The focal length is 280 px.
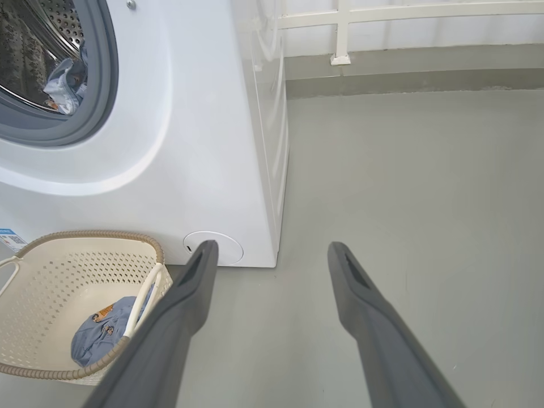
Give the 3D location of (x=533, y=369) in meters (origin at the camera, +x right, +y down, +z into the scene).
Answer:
(0.357, 0.227, 0.377)

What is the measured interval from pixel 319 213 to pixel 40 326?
562mm

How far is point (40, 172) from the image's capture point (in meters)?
0.41

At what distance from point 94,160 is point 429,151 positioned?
28.92 inches

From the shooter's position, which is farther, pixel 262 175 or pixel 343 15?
pixel 343 15

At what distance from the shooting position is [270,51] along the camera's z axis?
0.41m

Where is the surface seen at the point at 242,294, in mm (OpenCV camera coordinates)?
(-52, 162, 504)

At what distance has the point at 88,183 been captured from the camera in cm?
41.3

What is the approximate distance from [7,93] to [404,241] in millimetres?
702

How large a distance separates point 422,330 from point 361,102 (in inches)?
28.91

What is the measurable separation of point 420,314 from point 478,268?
14.4 centimetres

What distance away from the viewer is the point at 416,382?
5.6cm

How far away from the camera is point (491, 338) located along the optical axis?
412mm

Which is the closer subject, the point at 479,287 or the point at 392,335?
the point at 392,335

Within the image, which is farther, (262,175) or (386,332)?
(262,175)

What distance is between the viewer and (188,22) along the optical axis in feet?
0.78

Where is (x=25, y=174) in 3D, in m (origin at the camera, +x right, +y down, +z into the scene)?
(-0.381, -0.045, 0.418)

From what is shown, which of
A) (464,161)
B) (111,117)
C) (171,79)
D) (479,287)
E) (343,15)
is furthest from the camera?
(343,15)

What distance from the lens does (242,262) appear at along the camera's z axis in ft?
1.65

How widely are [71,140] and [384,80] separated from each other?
0.91 metres

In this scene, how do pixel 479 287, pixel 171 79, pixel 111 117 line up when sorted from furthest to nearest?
1. pixel 479 287
2. pixel 111 117
3. pixel 171 79

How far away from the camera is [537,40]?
0.99 metres

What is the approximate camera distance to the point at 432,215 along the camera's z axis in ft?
1.90
